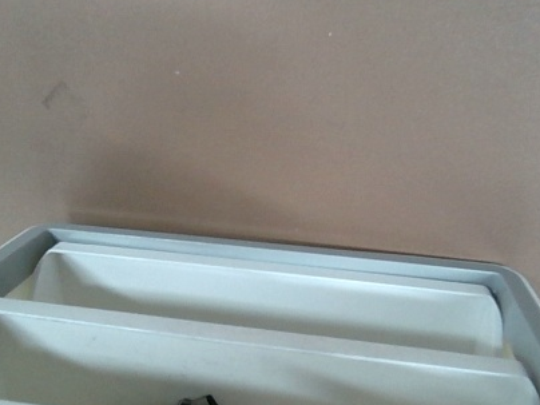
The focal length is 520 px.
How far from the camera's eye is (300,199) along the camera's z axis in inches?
11.49

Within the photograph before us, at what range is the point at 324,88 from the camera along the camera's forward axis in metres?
0.269

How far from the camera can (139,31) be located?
0.902 feet

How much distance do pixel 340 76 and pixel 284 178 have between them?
61 millimetres

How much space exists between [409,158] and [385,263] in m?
0.058

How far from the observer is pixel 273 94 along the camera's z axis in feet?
0.900

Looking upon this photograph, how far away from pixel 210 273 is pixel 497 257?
159 mm

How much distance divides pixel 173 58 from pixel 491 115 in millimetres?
163

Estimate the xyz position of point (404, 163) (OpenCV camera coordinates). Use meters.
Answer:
(0.070, -0.020, 0.275)

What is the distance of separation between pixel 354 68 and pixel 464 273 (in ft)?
0.400

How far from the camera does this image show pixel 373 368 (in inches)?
8.55

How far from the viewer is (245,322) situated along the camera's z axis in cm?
29.7

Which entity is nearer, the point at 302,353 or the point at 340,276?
the point at 302,353

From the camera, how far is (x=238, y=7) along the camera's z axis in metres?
0.263

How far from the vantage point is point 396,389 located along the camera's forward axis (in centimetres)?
22.0

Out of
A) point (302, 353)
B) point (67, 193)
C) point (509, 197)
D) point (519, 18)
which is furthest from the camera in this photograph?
point (67, 193)

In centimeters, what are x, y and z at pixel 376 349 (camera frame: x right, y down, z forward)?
(4.6, 6.4, 22.1)

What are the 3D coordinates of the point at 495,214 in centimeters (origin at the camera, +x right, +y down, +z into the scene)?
(11.9, 0.7, 27.6)

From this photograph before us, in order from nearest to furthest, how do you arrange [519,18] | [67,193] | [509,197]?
[519,18] → [509,197] → [67,193]

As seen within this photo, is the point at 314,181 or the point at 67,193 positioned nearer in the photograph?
the point at 314,181

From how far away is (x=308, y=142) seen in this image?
0.280 metres

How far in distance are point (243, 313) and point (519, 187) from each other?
162 mm
